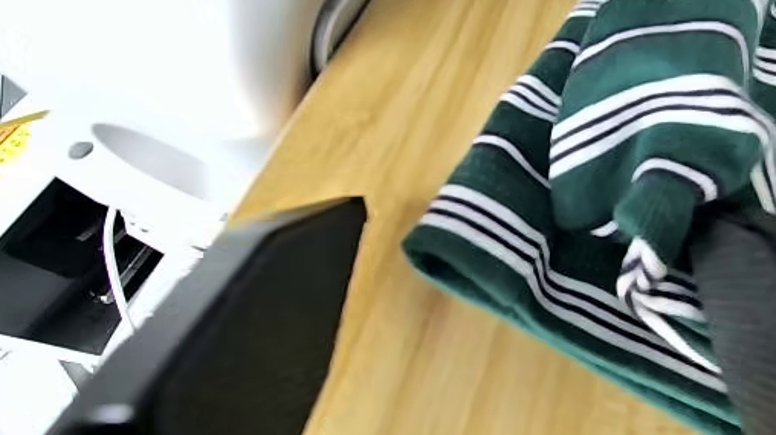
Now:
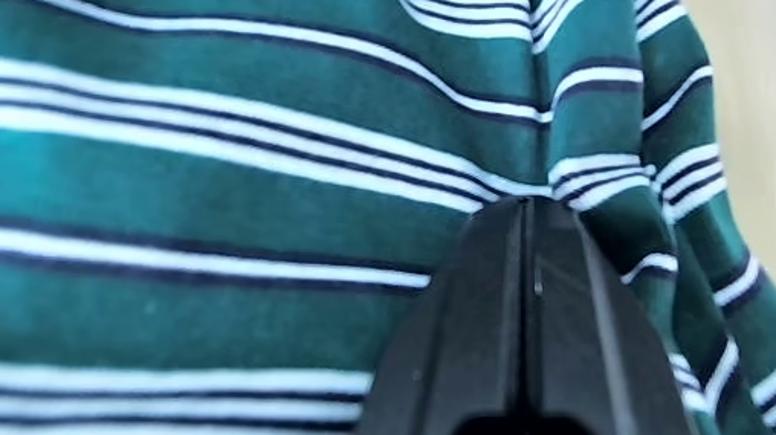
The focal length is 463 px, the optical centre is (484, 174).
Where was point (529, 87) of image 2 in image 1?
out of view
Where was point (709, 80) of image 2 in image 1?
out of view
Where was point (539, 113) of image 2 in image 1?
out of view
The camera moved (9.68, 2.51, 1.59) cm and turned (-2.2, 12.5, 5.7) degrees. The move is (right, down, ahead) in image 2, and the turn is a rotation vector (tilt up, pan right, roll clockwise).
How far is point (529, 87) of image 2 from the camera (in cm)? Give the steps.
Same point in image 1: out of view, so can't triangulate
Depth ≈ 10.9 cm
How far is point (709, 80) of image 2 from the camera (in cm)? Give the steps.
Same point in image 1: out of view, so can't triangulate
Depth ≈ 11.4 cm
